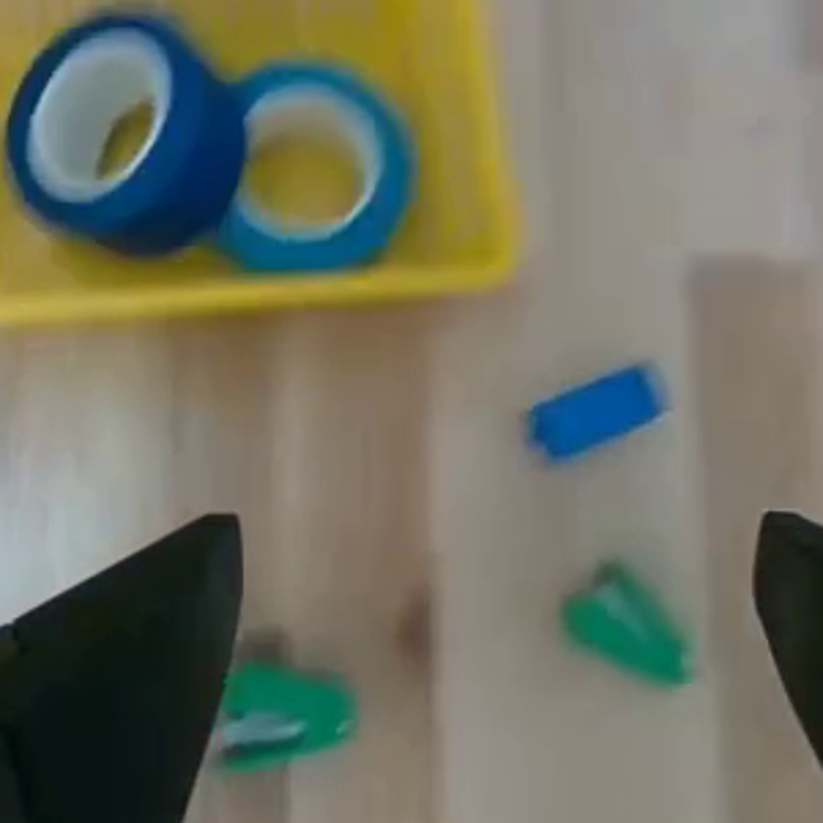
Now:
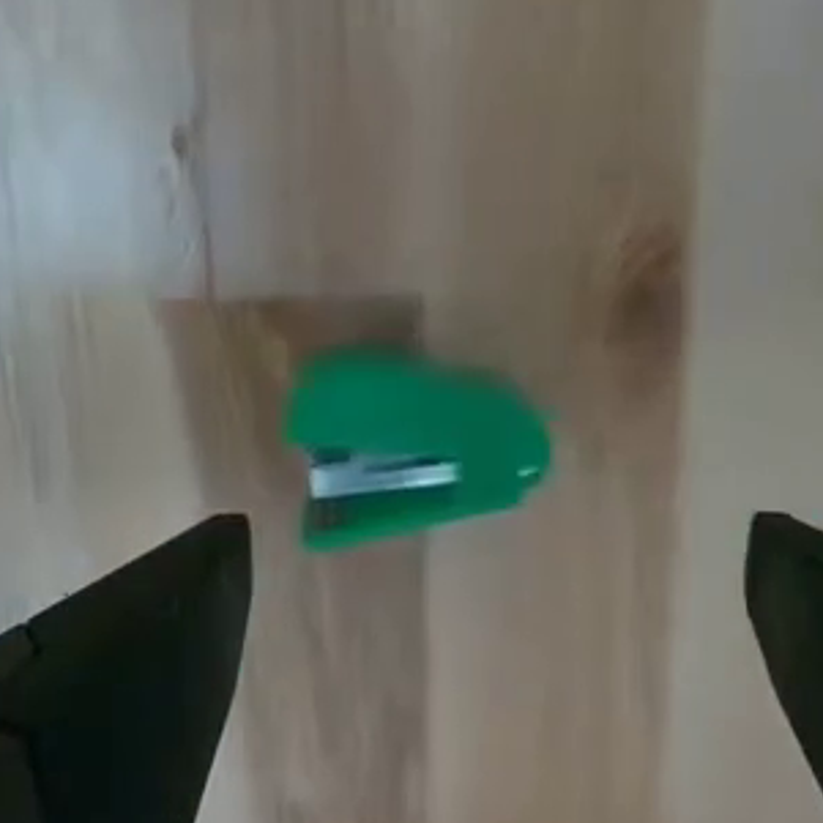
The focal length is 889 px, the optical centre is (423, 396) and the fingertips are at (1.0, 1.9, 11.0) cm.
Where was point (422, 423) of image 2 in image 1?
[287, 697]
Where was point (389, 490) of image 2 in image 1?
[266, 739]
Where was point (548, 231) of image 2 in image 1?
[357, 593]
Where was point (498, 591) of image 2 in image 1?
[333, 808]
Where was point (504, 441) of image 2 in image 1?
[333, 706]
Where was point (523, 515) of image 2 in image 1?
[345, 750]
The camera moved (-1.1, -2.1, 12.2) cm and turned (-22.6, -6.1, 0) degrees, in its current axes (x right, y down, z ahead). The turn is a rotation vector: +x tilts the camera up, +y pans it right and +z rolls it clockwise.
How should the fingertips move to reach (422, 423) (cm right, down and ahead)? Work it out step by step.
Same point in image 1: (287, 697)
Lens distortion: small
With the camera's turn undone = (287, 697) rotated by (22.6, 6.1, 0) degrees = (388, 334)
Parallax in y = 334 - 423 = -89 px
Pixels from centre = 334 - 396 = -62 px
Depth = (focal length * move down - pixels from centre * move ahead) / parallax = (889 * (-2.1) - (-62) * 12.2) / (-89) = (-1866.9 - (-756.4)) / (-89) = -1110.5 / (-89) = 12.5 cm
Right of the camera = (x - centre x) * depth / focal length = (422 - 423) * 12.5 / 889 = 0.0 cm
Down from the camera = (y - centre y) * depth / focal length = (423 - 396) * 12.5 / 889 = 0.4 cm
From the fingertips = (right, down, depth) - fingertips = (0.0, 0.4, 12.5) - (1.0, 1.9, 11.0) = (-1.0, -1.5, 1.5) cm
Would closing now pinch that exact spot? no
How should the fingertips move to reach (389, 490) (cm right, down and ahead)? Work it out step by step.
Same point in image 1: (266, 739)
Lens distortion: small
With the camera's turn undone = (266, 739) rotated by (22.6, 6.1, 0) degrees = (370, 371)
Parallax in y = 371 - 490 = -119 px
Pixels from centre = 371 - 396 = -25 px
Depth = (focal length * move down - pixels from centre * move ahead) / parallax = (889 * (-2.1) - (-25) * 12.2) / (-119) = (-1866.9 - (-305)) / (-119) = -1561.9 / (-119) = 13.1 cm
Right of the camera = (x - centre x) * depth / focal length = (389 - 423) * 13.1 / 889 = -0.5 cm
Down from the camera = (y - centre y) * depth / focal length = (490 - 396) * 13.1 / 889 = 1.4 cm
From the fingertips = (right, down, depth) - fingertips = (-0.5, 1.4, 13.1) - (1.0, 1.9, 11.0) = (-1.5, -0.5, 2.1) cm
Would closing now pinch that exact spot? no
